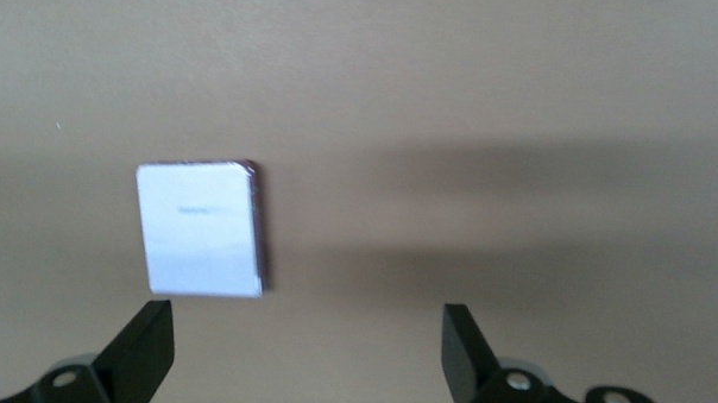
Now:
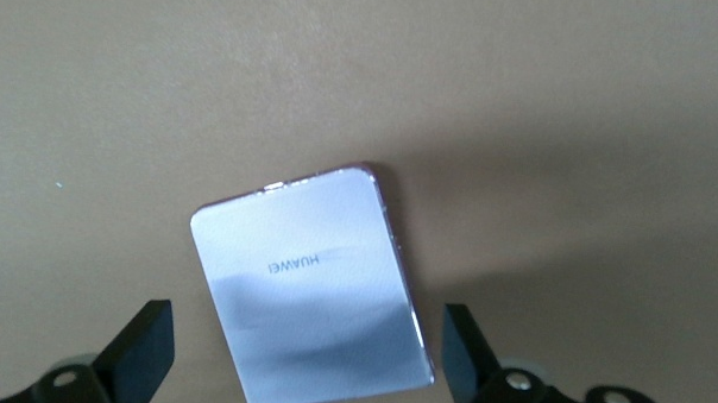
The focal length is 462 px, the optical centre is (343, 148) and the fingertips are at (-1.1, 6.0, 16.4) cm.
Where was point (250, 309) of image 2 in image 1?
[162, 231]
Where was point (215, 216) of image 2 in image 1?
[153, 172]
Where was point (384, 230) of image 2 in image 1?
[247, 203]
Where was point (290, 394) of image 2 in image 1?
[176, 283]
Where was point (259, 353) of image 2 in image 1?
[163, 257]
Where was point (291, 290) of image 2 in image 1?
[189, 225]
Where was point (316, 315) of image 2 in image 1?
[199, 242]
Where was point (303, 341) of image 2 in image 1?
[189, 255]
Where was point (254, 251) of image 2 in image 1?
[172, 198]
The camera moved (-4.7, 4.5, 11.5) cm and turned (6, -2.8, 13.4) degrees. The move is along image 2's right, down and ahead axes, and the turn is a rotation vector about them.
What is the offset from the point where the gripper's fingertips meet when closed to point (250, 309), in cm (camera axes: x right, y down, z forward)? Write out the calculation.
Match in image 1: (162, 231)
Lens distortion: small
With the camera's turn undone = (162, 231) rotated by (-6, 2.8, -13.4) degrees = (212, 318)
Shift in x = 212 - 250 = -38 px
Pixels from centre = 212 - 343 = -131 px
Depth = (focal length × move right - pixels from centre × move ahead) / shift = (462 × (-4.7) - (-131) × 11.5) / (-38) = (-2171.4 - (-1506.5)) / (-38) = -664.9 / (-38) = 17.5 cm
Right of the camera = (x - centre x) × depth / focal length = (250 - 343) × 17.5 / 462 = -3.5 cm
Down from the camera = (y - centre y) × depth / focal length = (309 - 148) × 17.5 / 462 = 6.1 cm
Offset = (right, down, depth) - fingertips = (-3.5, 6.1, 17.5) - (-1.1, 6.0, 16.4) = (-2.4, 0.1, 1.1) cm
Between the fingers? maybe
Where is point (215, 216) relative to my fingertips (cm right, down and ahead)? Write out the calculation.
Match in image 1: (153, 172)
Lens distortion: small
With the camera's turn undone = (153, 172) rotated by (-6, 2.8, -13.4) degrees = (192, 261)
Shift in y = 261 - 216 = 45 px
Pixels from centre = 261 - 148 = 113 px
Depth = (focal length × move down - pixels from centre × move ahead) / shift = (462 × 4.5 - 113 × 11.5) / 45 = (2079 - 1299.5) / 45 = 779.5 / 45 = 17.3 cm
Right of the camera = (x - centre x) × depth / focal length = (215 - 343) × 17.3 / 462 = -4.8 cm
Down from the camera = (y - centre y) × depth / focal length = (216 - 148) × 17.3 / 462 = 2.5 cm
Offset = (right, down, depth) - fingertips = (-4.8, 2.5, 17.3) - (-1.1, 6.0, 16.4) = (-3.7, -3.5, 0.9) cm
Between the fingers? no
